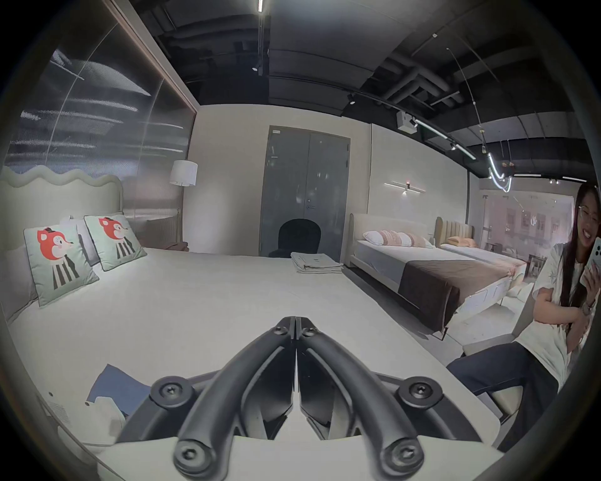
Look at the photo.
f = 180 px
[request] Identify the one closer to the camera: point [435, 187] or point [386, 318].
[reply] point [386, 318]
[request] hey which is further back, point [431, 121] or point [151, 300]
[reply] point [431, 121]
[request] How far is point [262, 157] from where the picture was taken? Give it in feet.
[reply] 8.7 ft
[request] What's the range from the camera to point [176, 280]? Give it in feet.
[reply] 2.4 ft
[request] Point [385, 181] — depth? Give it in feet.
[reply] 9.9 ft
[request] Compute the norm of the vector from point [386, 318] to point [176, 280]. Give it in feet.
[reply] 3.2 ft
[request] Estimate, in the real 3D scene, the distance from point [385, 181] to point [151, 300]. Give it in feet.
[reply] 11.9 ft
